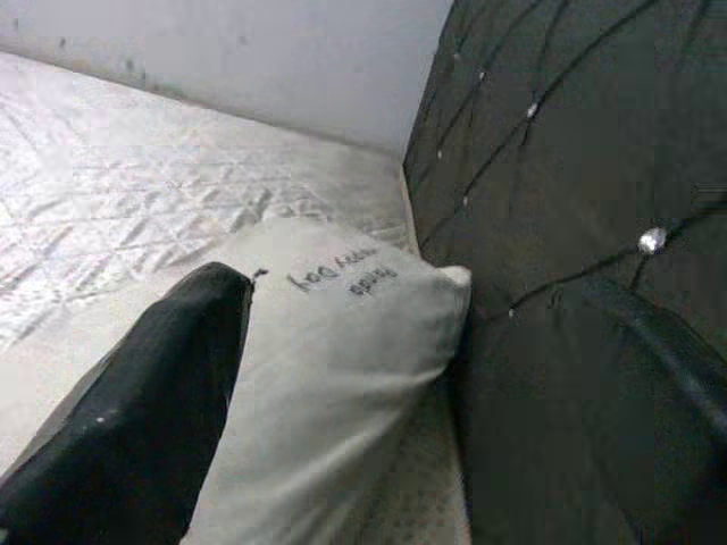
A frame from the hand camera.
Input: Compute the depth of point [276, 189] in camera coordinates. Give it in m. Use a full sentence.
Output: The camera is separated from point [276, 189] by 1.042 meters.
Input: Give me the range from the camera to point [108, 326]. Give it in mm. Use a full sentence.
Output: Along the camera's viewing axis, point [108, 326] is 394 millimeters out.
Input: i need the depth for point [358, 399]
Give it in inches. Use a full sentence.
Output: Point [358, 399] is at a depth of 15.7 inches.
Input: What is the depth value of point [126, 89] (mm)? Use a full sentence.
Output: In this image, the depth of point [126, 89] is roughly 1331 millimeters.
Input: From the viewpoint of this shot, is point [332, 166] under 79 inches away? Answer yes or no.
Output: Yes.
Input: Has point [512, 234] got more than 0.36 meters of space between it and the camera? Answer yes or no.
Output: Yes.
